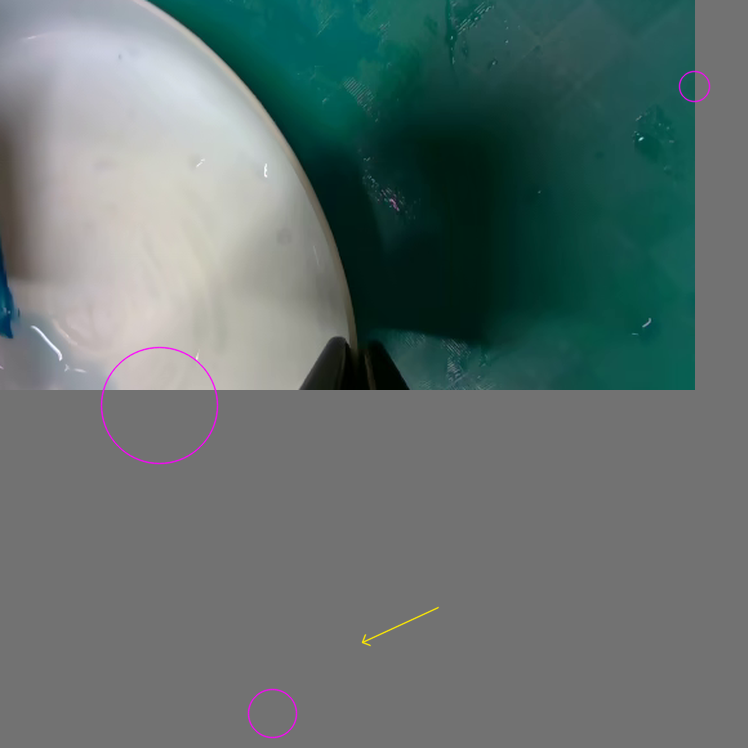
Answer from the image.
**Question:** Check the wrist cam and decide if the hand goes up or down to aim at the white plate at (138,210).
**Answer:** Up.

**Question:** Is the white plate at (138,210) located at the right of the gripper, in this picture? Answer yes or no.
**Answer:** No.

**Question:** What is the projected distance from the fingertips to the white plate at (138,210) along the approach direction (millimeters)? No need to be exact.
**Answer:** 37 mm.

